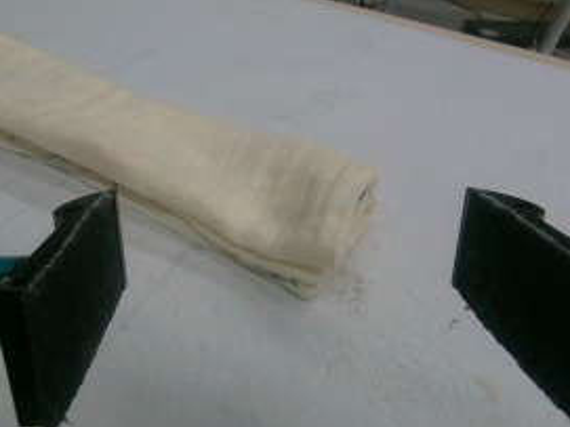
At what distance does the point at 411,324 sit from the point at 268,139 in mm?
107

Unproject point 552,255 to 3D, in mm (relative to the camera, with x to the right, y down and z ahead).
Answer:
(43, 7, 78)

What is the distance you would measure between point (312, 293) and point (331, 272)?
0.043 feet

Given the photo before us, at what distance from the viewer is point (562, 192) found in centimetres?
26.2

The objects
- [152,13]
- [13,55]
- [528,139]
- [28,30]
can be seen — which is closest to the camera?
[13,55]

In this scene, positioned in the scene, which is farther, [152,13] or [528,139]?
[152,13]

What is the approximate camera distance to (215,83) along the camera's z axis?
0.30 metres

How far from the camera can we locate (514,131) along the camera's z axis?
0.987 ft

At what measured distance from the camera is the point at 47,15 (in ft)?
1.15

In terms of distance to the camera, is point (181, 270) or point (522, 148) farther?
point (522, 148)

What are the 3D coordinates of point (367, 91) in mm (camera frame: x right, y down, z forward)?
(55, -84, 317)

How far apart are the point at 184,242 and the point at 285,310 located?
0.178 feet

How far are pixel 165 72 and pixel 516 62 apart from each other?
27.6 centimetres

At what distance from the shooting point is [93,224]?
0.08 meters

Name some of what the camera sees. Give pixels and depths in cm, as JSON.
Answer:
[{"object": "cloth", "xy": [133, 169], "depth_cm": 19.8}]

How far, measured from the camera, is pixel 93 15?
0.36m

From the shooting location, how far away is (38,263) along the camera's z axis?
68 millimetres

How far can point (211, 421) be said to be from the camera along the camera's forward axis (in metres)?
0.15
